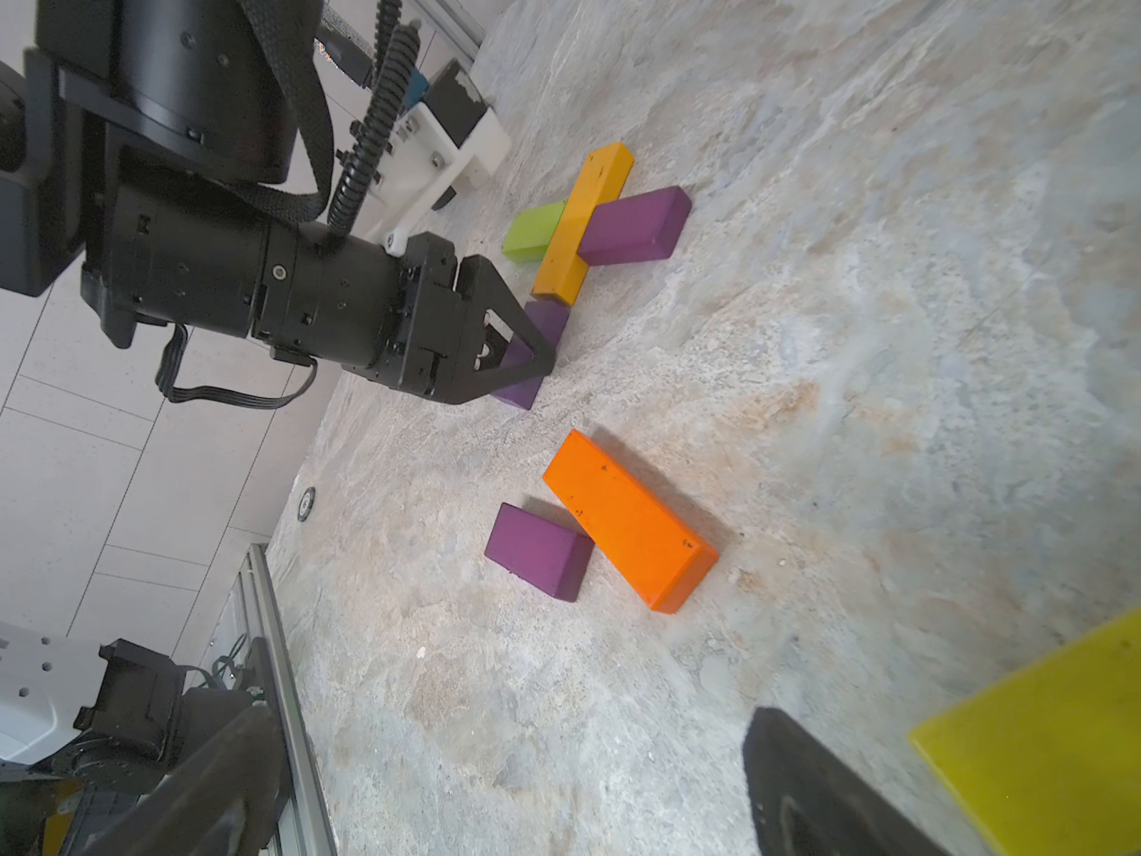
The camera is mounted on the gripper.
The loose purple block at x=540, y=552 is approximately 1 inch in width.
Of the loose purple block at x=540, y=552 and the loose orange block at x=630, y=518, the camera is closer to the loose orange block.
